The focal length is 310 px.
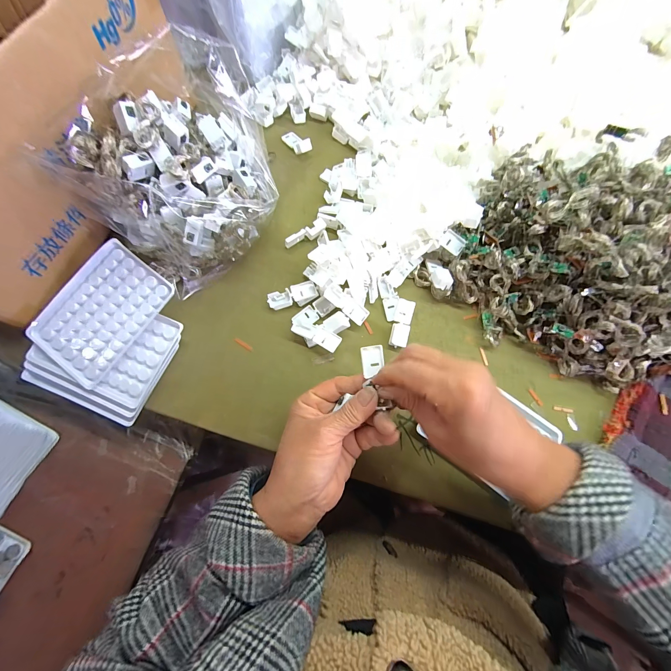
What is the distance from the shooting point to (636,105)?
0.38m

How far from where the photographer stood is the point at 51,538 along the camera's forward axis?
1.030 ft

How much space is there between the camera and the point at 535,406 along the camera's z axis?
1.124ft

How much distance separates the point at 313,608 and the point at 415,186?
0.44 meters

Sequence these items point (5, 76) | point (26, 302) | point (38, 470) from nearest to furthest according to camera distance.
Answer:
point (5, 76) → point (26, 302) → point (38, 470)

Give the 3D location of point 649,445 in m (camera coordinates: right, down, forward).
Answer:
(0.328, 0.115, 0.321)

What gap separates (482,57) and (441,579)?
620mm

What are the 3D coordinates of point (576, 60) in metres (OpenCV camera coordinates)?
(0.297, -0.339, 0.380)

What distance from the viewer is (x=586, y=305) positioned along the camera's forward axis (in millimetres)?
333

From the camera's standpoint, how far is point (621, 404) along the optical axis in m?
0.34

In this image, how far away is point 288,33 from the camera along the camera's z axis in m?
0.43

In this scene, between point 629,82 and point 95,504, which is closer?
point 95,504

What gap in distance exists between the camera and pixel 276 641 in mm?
194

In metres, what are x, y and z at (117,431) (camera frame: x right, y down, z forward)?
(-0.244, 0.107, 0.345)

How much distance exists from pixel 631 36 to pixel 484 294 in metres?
0.36

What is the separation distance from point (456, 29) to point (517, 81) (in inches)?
3.95

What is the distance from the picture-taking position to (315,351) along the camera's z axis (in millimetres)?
346

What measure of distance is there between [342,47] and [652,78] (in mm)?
380

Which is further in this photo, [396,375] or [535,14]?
[535,14]

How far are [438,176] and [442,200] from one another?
4.1 centimetres

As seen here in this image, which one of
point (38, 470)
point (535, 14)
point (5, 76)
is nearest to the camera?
point (5, 76)

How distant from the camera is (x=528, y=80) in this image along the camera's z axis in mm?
388
